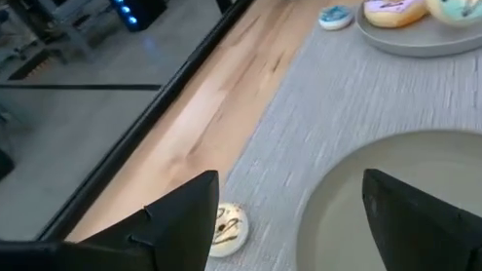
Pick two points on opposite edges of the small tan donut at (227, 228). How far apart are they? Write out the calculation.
Actual size ≈ 4.5 cm
Opposite edges: (226, 255), (236, 204)
Size in pixels = √((236 − 226)² + (255 − 204)²) = 52 px
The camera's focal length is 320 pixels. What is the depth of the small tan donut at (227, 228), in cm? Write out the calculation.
Depth = focal length × actual size ÷ size in pixels = 320 × 4.5 ÷ 52 = 27.7 cm
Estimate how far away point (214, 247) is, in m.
0.267
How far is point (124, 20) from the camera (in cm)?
335.4
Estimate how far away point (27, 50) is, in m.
3.653
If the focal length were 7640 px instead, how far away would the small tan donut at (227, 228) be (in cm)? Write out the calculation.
Depth = focal length × actual size ÷ size in pixels = 7640 × 4.5 ÷ 52 = 661.2 cm
